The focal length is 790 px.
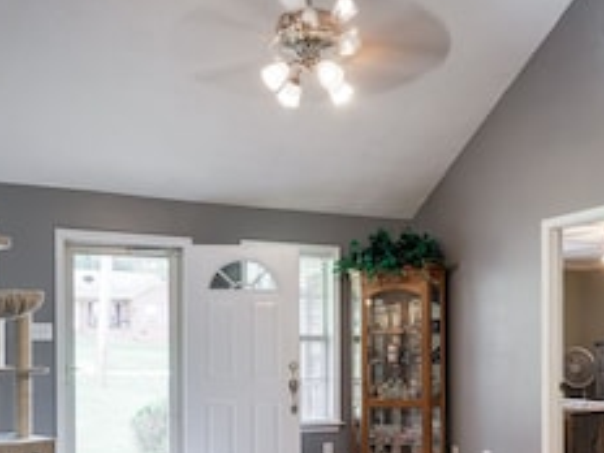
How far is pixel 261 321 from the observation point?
20.4ft

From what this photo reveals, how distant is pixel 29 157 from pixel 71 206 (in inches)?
19.4

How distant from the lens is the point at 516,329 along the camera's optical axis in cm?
561

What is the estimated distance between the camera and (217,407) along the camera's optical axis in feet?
19.7

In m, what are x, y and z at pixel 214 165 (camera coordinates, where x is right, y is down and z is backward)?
(-0.66, -0.43, -6.05)

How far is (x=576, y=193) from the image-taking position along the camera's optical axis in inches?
205

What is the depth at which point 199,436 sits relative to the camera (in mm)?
5957

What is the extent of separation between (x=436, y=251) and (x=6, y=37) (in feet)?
11.4

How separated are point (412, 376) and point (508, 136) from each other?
6.53ft

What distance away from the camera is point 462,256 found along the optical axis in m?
6.29

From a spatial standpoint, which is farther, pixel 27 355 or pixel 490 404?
pixel 490 404

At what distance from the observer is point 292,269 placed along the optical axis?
6.37 meters

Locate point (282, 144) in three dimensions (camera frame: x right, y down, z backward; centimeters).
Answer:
(-15, -58, -599)

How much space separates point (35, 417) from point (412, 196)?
350 centimetres

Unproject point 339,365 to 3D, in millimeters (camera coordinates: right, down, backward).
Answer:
(323, 1213, -6686)

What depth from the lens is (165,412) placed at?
6.21m

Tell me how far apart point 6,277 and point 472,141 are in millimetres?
3624

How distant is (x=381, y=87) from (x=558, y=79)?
3.87ft

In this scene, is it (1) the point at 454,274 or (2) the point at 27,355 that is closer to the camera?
(2) the point at 27,355

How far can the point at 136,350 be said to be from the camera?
20.5 ft
